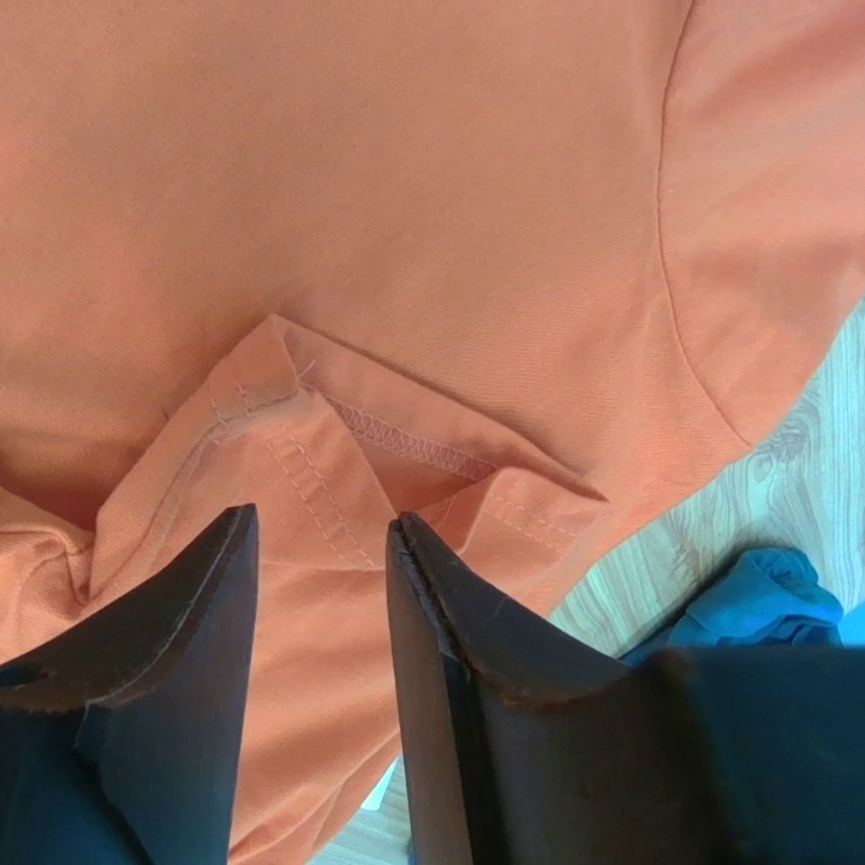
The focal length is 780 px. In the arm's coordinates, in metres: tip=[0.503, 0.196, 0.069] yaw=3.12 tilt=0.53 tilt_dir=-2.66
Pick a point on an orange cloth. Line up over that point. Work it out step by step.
Orange cloth: pixel (105, 216)
Where the gripper would land: (254, 431)
Error right in the picture: about -0.021 m
Error up in the picture: about 0.050 m
Picture right, in the arm's axes = (cos(yaw), sin(yaw)) = (cos(3.12), sin(3.12)) = (-1.000, 0.022)
Picture up, in the arm's axes = (-sin(yaw), cos(yaw)) = (-0.022, -1.000)
Move = error right * picture right + error up * picture up = -0.021 * (-1.000, 0.022) + 0.050 * (-0.022, -1.000) = (0.020, -0.050) m
New position = tip + move = (0.503, 0.196) + (0.020, -0.050) = (0.523, 0.146) m
Distance to move = sqrt(0.020^2 + (-0.050)^2) = 0.054 m
Lined up before moving (within 0.02 m)? 0.054 >= 0.02, so no
